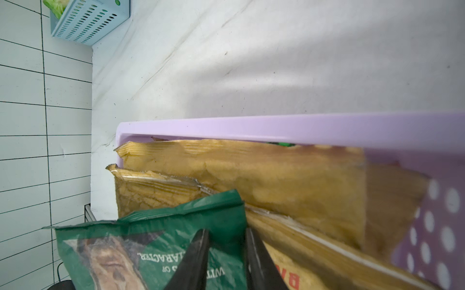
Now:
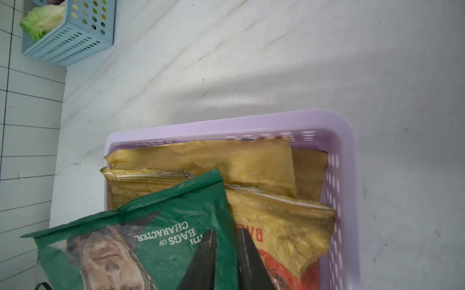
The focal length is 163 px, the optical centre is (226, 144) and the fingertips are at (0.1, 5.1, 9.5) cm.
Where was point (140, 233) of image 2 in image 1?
[142, 252]
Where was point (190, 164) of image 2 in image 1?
[204, 172]
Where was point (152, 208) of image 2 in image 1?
[156, 225]
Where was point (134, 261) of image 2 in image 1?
[138, 278]
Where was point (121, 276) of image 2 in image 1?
[127, 288]
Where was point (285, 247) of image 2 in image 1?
out of view
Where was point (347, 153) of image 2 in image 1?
out of view
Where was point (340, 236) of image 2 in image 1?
out of view
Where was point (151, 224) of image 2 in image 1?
[152, 245]
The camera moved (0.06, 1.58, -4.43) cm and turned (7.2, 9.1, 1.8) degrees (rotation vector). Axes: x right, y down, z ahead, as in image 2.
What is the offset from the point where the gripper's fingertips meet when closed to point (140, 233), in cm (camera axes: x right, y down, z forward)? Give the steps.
Same point in image 1: (142, 252)
Lens distortion: small
With the camera's turn undone = (142, 252) rotated by (-7.2, -9.1, -1.8) degrees = (99, 303)
Shift in y = 303 - 233 = 70 px
Pixels from centre = 303 - 144 = 159 px
Depth = (focal length · move down - pixels from centre · move ahead) / shift = (163 · 1.58 - 159 · (-4.43)) / 70 = (257.54 - (-704.37)) / 70 = 961.91 / 70 = 13.7 cm
Right of the camera ≈ -7.3 cm
Down from the camera ≈ 7.0 cm
From the fingertips = (right, down, depth) - fingertips = (-7.3, 7.0, 13.7) - (0.1, 5.1, 9.5) = (-7.4, 1.9, 4.2) cm
Between the fingers? no
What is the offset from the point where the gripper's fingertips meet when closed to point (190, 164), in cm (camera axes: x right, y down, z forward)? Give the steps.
Same point in image 1: (204, 172)
Lens distortion: small
With the camera's turn undone = (204, 172) rotated by (-7.2, -9.1, -1.8) degrees = (177, 196)
Shift in y = 196 - 164 = 32 px
Pixels from centre = 196 - 144 = 52 px
Depth = (focal length · move down - pixels from centre · move ahead) / shift = (163 · 1.58 - 52 · (-4.43)) / 32 = (257.54 - (-230.36)) / 32 = 487.9 / 32 = 15.2 cm
Right of the camera = (x - centre x) · depth / focal length = (190 - 226) · 15.2 / 163 = -3.4 cm
Down from the camera = (y - centre y) · depth / focal length = (164 - 144) · 15.2 / 163 = 1.9 cm
From the fingertips = (right, down, depth) - fingertips = (-3.4, 1.9, 15.2) - (0.1, 5.1, 9.5) = (-3.5, -3.2, 5.7) cm
Between the fingers? no
